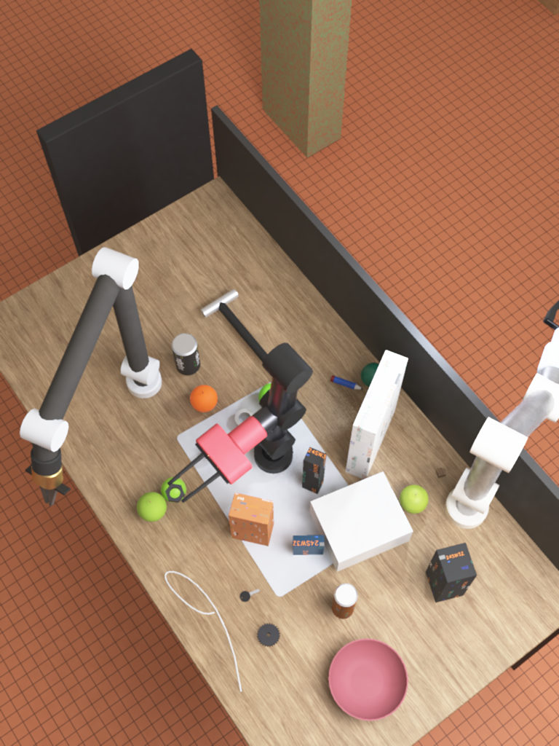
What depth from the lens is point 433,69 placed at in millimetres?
4221

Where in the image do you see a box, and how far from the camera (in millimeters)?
(360, 521), 2345 millimeters

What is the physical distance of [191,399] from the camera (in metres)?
2.527

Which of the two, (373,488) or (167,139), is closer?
(373,488)

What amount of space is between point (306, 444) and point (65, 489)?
0.644 metres

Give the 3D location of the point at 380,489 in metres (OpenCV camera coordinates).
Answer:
(0.244, 0.283, 2.380)

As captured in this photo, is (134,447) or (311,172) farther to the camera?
(311,172)

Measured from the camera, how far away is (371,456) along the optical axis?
235.4 cm

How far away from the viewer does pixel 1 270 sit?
3.778 meters

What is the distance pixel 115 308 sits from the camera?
2.223 m

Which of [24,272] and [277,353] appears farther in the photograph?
[24,272]

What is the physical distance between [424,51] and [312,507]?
2618 mm

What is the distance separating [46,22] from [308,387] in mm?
2609

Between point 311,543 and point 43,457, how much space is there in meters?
0.660

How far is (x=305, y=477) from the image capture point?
2.394 meters

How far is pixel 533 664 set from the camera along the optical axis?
10.236ft

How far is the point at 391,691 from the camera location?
7.351 feet

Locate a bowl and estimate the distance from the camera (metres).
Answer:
(368, 679), 2.261 metres

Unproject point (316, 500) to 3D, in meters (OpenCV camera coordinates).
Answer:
(0.090, 0.306, 2.369)
